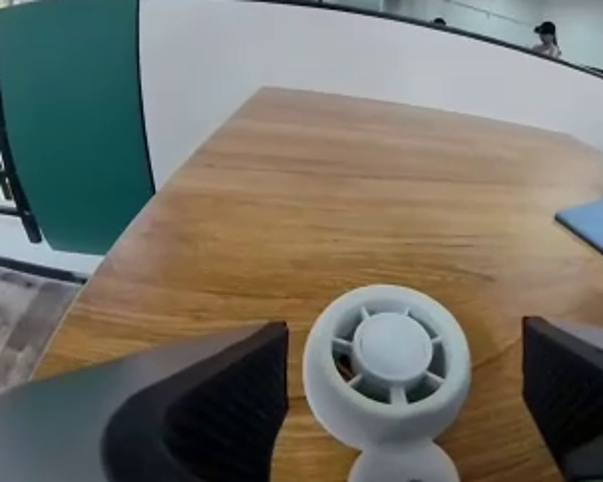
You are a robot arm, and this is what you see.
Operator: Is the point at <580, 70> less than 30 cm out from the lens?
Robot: No
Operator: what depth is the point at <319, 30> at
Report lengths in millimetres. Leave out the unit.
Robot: 634
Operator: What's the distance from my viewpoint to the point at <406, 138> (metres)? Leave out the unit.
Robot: 0.479
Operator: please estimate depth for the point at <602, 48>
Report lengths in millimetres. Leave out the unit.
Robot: 2699
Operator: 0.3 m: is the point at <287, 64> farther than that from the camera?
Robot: Yes
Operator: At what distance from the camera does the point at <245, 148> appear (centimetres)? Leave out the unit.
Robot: 39.6
